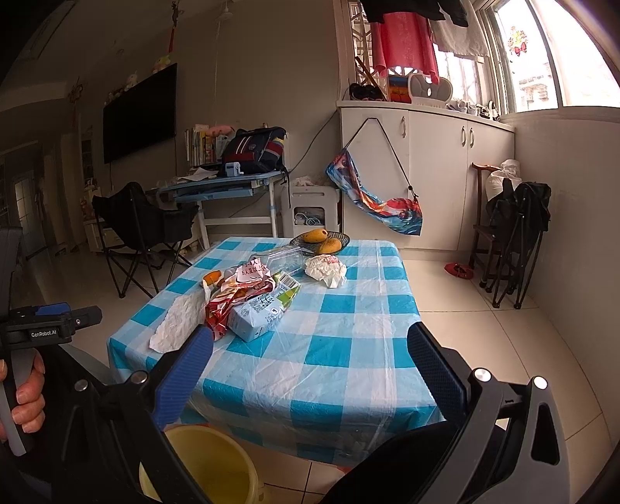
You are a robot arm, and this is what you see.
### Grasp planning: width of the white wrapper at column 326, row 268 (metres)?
about 0.085 metres

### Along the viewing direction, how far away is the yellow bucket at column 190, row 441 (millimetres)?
about 319 millimetres

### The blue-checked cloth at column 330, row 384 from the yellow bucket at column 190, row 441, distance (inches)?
about 13.5 inches

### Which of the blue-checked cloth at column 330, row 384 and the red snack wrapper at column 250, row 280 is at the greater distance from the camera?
the red snack wrapper

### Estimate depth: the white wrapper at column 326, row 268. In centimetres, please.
about 46.4 centimetres

